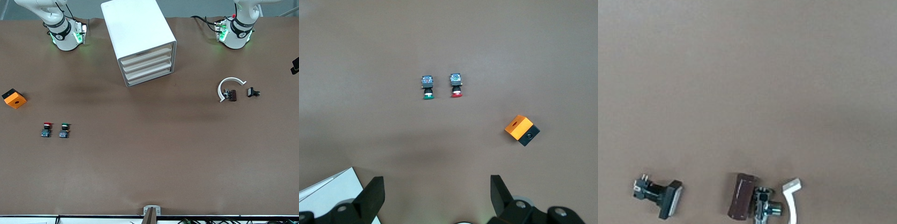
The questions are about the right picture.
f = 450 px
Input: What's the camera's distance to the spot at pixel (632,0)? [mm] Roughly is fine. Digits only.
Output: 595
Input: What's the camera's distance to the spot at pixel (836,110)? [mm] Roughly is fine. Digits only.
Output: 625
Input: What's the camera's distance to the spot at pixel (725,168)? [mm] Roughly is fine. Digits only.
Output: 635
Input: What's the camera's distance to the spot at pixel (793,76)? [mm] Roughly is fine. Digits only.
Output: 617
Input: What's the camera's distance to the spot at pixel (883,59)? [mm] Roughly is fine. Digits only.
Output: 616
